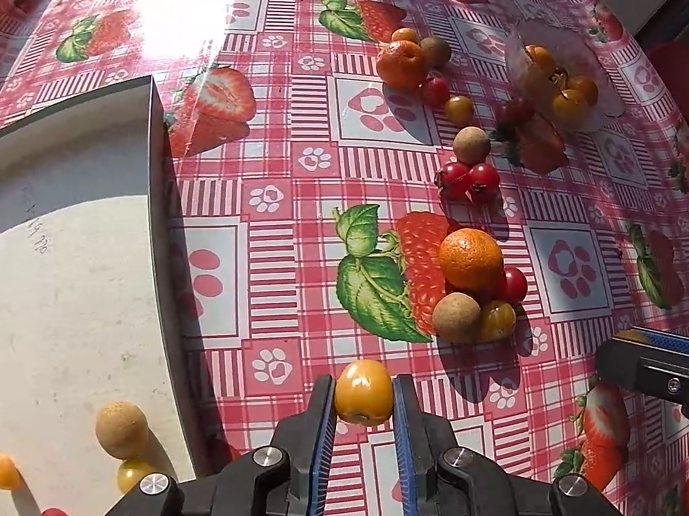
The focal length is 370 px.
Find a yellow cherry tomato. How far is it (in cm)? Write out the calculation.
Location: (497, 325)
Edge pixels: (497, 301), (497, 340)
Apparent size = 340 - 301 = 39 px
Physical size ~ 2.1 cm
Distance from the camera = focal length * physical size / apparent size = 370 * 2.1 / 39 = 19.9 cm
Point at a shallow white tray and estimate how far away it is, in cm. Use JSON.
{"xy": [43, 311], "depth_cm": 15.2}
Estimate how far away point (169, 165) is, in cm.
19.6
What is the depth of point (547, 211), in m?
0.249
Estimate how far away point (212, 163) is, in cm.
20.3
